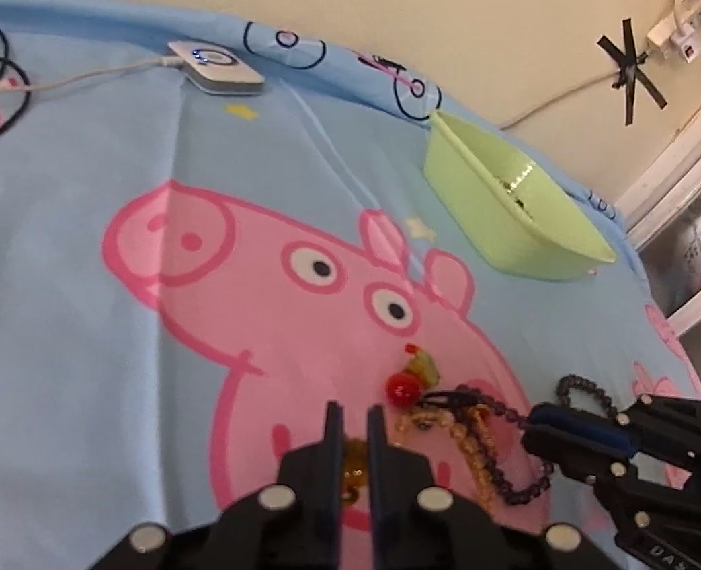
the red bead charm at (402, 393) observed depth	173 mm
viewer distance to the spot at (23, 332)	114 mm
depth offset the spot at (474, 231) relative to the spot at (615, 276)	-186 mm
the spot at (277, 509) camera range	71 mm
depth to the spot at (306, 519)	71 mm
